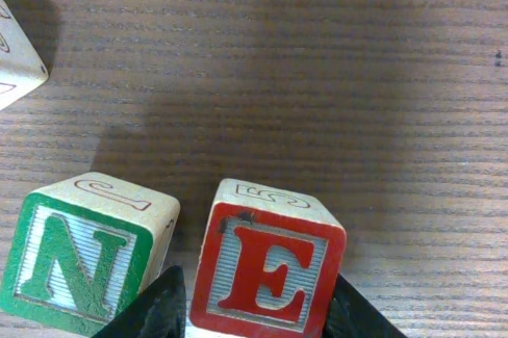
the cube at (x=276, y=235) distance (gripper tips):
2.9 cm.
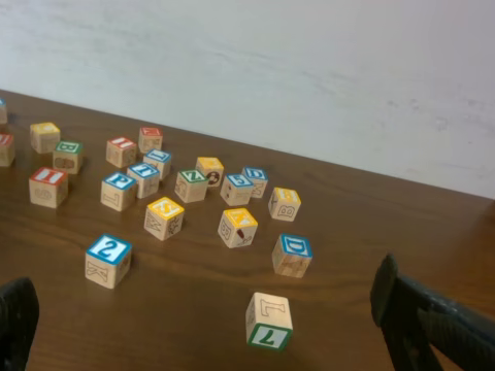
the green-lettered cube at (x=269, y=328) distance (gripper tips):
19.0 cm.
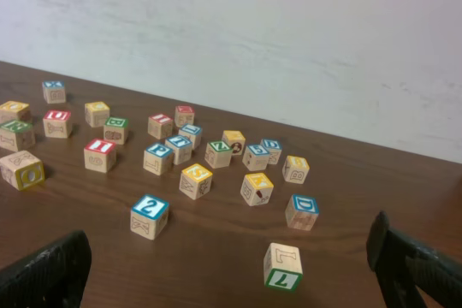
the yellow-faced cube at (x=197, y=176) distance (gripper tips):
25.7 cm.
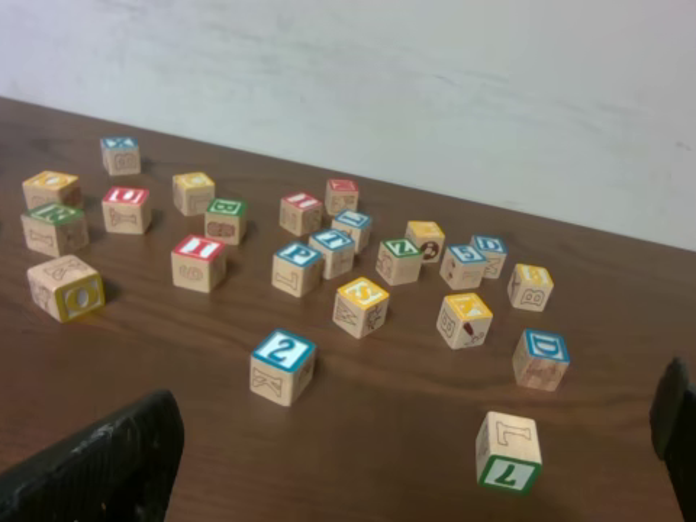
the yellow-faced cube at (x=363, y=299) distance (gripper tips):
25.7 cm.
